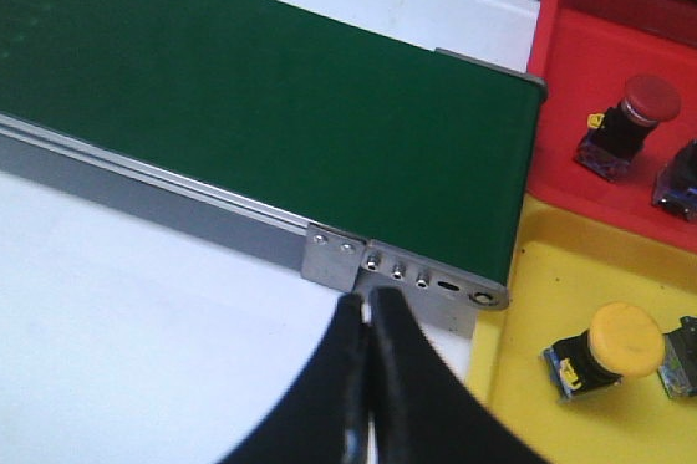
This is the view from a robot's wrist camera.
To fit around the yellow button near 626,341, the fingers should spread 3.8 centimeters.
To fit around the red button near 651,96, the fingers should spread 3.7 centimeters.
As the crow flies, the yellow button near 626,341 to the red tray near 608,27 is 32.5 centimeters.
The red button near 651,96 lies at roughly 39.7 centimeters from the camera.
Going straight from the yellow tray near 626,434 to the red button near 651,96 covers 20.6 centimeters.
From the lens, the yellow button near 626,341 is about 30.6 centimeters away.
